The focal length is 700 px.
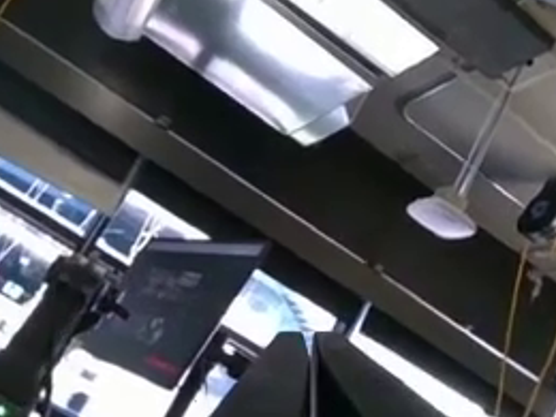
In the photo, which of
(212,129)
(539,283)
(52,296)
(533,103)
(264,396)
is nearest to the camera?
(264,396)

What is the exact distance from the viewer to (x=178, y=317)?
1337 millimetres

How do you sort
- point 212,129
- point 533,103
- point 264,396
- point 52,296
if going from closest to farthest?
point 264,396, point 52,296, point 533,103, point 212,129

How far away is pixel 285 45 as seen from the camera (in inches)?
121.43

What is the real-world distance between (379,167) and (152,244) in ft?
8.18

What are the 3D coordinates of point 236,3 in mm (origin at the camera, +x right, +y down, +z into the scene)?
(-182, -867, 2978)

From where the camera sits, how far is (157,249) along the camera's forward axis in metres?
1.64

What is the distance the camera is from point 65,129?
3538 millimetres

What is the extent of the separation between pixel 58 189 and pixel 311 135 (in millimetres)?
1319

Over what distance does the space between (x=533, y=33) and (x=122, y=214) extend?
208.9 cm

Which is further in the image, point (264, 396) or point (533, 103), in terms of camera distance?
point (533, 103)

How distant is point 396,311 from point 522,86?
4.518ft

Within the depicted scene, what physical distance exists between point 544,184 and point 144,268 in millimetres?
2757

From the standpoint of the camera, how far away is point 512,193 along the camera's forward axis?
12.880 feet

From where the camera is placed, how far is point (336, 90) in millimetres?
3216

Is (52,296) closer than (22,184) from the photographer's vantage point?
Yes

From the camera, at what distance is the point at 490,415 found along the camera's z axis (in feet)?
13.12

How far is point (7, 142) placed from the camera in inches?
135.77

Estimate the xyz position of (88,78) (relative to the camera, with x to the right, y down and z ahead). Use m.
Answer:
(-0.977, -0.668, 3.552)

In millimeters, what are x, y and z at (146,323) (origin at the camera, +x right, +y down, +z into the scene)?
(-269, 236, 1395)

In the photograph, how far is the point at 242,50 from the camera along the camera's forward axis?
10.583ft

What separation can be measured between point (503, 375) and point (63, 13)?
3.14 meters

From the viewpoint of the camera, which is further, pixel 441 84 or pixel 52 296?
pixel 441 84
